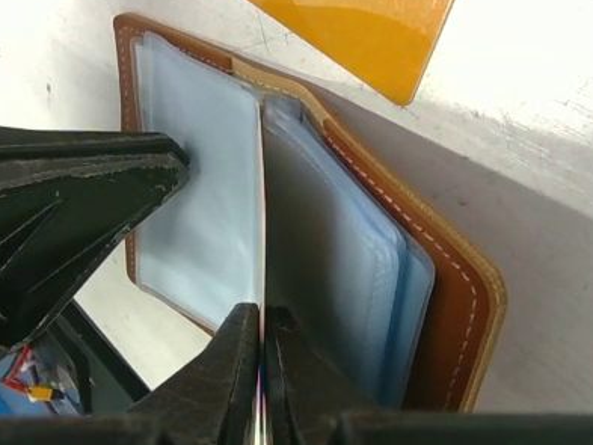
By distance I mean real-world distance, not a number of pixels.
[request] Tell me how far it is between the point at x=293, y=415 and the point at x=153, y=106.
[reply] ~5.4 in
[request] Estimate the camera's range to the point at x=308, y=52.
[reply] ~5.4 in
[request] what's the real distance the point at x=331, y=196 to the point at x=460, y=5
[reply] ~1.6 in
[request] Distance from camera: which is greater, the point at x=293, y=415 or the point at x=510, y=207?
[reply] the point at x=510, y=207
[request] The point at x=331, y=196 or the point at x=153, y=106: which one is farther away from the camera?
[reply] the point at x=153, y=106
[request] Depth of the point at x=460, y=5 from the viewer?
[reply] ~4.2 in
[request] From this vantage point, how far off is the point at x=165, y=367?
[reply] ~11.3 in
